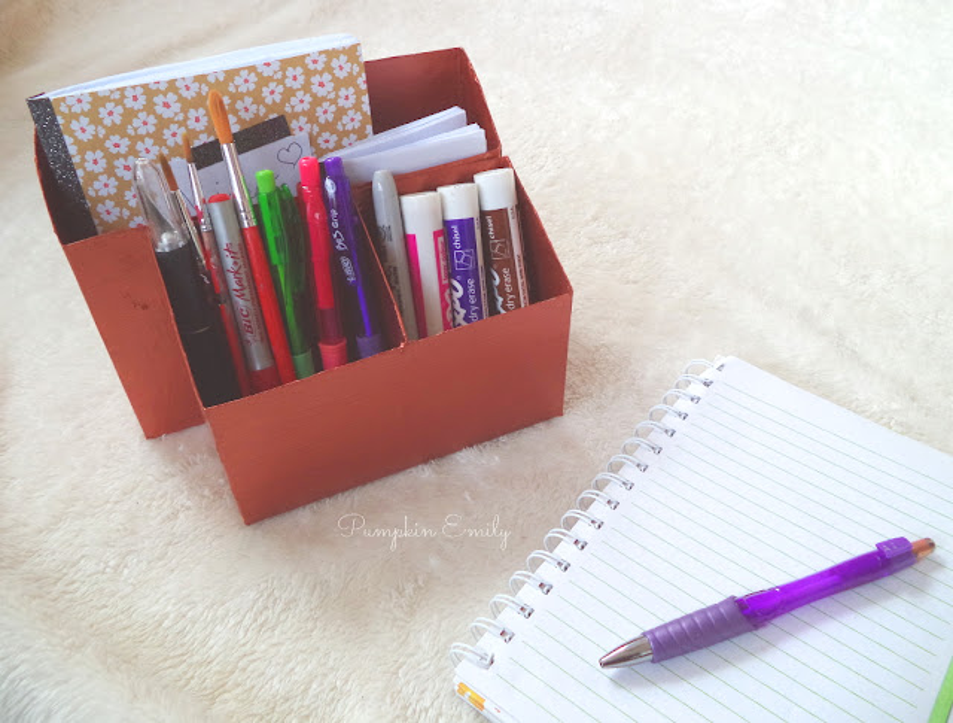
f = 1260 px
Edge to edge, how wide is the purple ballpoint pen at 763,605?

0.010 m

Edge to edge, how wide is the cardboard desk organizer at 358,392?

0.173 m

I'd like the real length of the floral patterned notebook at 179,106, please.

0.138 m

depth of the floral patterned notebook at 179,106

0.527 m

What is the distance between the camera and the cardboard desk organizer at 358,392?

0.511 m

